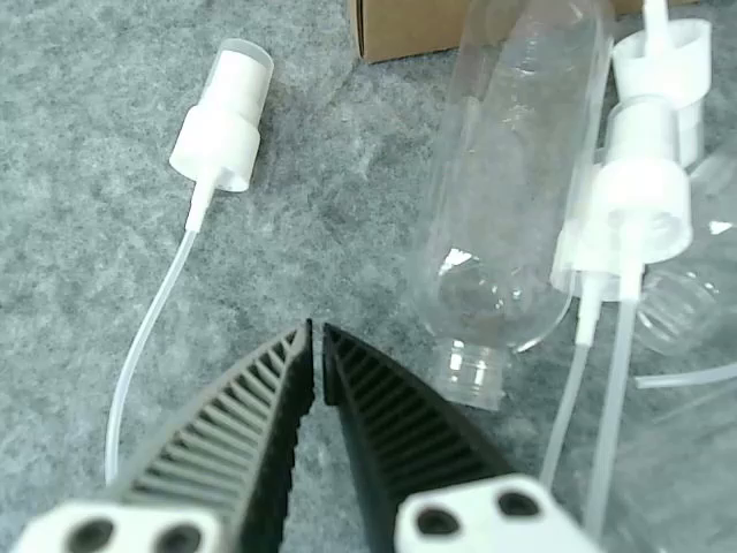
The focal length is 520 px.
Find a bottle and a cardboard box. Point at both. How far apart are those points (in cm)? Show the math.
Bottle: pixel (689, 290), depth ≈ 14.5 cm
Cardboard box: pixel (393, 29), depth ≈ 15.5 cm
Offset in the image plane ≈ 11.3 cm
Depth offset = 15.5 − 14.5 = 1.0 cm
Total distance = √(offset in the image plane² + depth offset²) = √(11.3² + 1.0²) = 11.3 cm
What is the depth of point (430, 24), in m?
0.155
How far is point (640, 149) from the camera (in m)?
0.125
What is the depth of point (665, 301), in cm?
14.5
